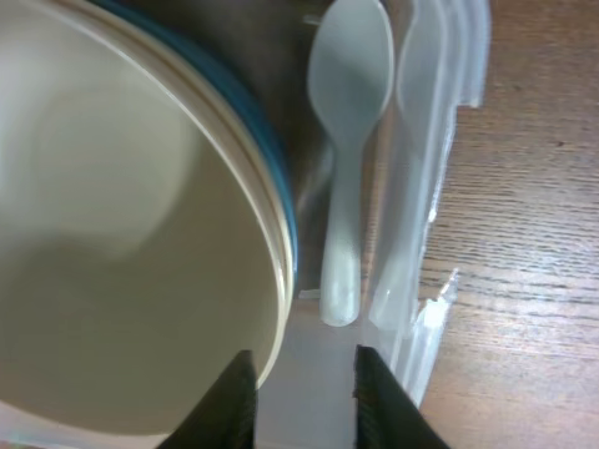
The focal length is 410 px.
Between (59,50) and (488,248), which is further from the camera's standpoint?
(488,248)

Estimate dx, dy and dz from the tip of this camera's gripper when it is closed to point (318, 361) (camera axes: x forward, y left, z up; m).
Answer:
(0.170, -0.014, -0.055)

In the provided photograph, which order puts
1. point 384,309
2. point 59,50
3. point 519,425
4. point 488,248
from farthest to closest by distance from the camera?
point 519,425 > point 384,309 > point 488,248 > point 59,50

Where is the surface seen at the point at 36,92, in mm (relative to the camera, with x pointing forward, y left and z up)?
(160, 105, 53)

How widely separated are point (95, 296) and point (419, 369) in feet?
0.633

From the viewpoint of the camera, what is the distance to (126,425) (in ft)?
0.556

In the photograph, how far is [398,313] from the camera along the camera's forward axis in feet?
0.769

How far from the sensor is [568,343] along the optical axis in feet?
0.743

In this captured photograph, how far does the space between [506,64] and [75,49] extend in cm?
16.6

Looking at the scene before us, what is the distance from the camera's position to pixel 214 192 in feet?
0.590

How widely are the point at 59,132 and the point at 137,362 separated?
0.108 m

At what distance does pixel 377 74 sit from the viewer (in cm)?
17.2

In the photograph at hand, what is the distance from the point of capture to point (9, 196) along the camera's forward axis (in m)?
0.182

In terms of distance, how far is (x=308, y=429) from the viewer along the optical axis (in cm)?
30.4

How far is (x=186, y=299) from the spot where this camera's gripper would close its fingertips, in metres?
0.105

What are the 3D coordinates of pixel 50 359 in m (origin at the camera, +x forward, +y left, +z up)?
(0.181, 0.113, -0.062)

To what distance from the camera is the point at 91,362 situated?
18.4 centimetres

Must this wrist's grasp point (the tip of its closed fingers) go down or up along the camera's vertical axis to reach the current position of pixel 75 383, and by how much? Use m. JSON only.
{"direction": "down", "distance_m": 0.037}

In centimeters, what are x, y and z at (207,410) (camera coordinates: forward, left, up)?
(6.6, 1.5, -3.0)

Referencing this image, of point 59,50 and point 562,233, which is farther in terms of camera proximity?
point 562,233

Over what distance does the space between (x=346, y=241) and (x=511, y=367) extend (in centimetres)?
13.0

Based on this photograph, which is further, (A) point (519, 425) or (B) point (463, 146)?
(A) point (519, 425)

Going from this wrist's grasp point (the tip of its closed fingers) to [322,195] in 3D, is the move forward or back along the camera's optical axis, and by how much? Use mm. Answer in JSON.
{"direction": "forward", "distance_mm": 108}

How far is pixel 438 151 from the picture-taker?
185 millimetres

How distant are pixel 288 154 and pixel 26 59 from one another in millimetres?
110

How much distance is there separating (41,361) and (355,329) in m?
0.164

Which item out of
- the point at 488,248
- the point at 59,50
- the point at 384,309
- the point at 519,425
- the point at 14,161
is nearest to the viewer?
the point at 59,50
